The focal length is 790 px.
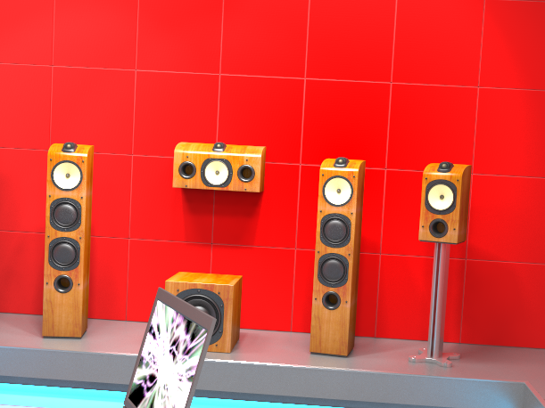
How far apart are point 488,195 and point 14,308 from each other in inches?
115

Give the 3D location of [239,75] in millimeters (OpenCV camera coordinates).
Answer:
(-192, -753, 4655)

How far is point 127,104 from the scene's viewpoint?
186 inches

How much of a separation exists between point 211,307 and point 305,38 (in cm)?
166

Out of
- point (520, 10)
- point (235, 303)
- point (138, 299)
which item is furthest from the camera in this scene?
point (138, 299)

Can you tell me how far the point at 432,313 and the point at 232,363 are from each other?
1.08m

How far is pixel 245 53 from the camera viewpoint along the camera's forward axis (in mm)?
4642

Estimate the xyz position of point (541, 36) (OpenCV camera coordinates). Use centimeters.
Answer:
(153, -96, 448)

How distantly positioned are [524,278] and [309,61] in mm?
1777

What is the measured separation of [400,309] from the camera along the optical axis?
4.63 m

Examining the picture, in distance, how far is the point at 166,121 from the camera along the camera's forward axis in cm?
470

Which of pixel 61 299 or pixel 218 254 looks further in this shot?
pixel 218 254

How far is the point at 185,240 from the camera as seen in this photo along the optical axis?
15.5 ft

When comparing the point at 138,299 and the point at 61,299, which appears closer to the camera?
the point at 61,299

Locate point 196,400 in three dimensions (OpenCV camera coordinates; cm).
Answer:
(-39, 102, 410)

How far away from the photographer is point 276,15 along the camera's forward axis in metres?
4.61

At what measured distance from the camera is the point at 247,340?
442cm

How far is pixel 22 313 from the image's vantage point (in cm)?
484

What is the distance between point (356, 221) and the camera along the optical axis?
412 centimetres

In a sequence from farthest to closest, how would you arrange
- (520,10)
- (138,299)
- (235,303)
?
(138,299)
(520,10)
(235,303)

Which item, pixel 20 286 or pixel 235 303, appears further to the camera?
pixel 20 286

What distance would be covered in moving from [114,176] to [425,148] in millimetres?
1845

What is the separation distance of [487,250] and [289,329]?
4.11 ft
